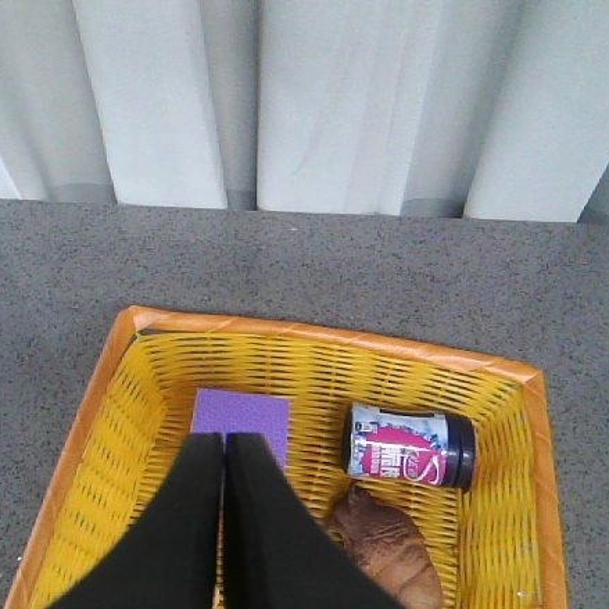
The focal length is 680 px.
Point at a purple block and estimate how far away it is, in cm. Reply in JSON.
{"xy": [222, 412], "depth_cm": 42.7}
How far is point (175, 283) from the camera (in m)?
0.570
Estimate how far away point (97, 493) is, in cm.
42.5
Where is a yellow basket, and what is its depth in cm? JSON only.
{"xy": [491, 534], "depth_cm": 41.6}
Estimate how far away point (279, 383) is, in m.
0.485
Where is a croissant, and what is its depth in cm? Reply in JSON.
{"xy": [383, 540], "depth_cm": 41.2}
